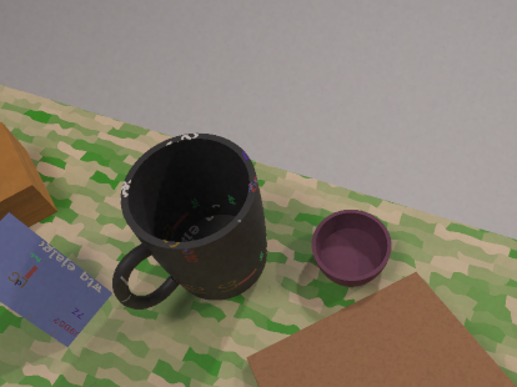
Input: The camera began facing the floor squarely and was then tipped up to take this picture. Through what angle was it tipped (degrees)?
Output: 33
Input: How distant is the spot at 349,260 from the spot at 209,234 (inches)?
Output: 4.6
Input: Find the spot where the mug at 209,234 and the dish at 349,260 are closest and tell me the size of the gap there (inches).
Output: 1.4
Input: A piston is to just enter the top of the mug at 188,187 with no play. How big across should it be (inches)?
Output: 3.1
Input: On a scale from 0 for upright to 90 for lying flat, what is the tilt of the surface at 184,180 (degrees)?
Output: 2
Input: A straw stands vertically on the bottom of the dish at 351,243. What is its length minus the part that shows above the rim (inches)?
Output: 0.8
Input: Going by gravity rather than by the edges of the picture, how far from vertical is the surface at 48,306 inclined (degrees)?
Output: 39
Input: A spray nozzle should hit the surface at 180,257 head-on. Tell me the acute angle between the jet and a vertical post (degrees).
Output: 89
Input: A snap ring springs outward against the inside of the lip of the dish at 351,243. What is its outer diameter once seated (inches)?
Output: 2.2
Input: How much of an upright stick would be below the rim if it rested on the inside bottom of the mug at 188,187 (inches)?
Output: 3.8
